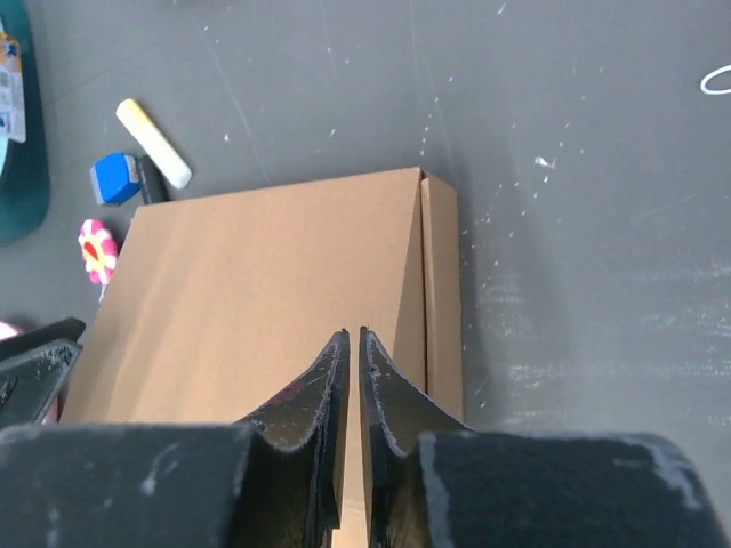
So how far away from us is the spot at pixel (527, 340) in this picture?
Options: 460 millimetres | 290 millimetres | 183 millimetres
290 millimetres
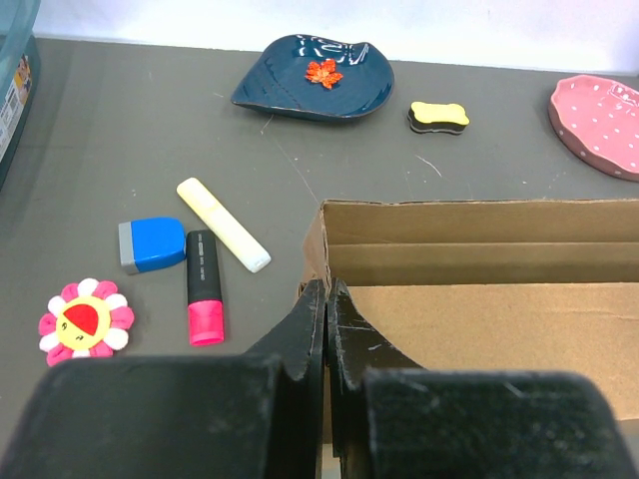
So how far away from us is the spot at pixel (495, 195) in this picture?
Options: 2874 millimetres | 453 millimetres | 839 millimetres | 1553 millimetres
453 millimetres
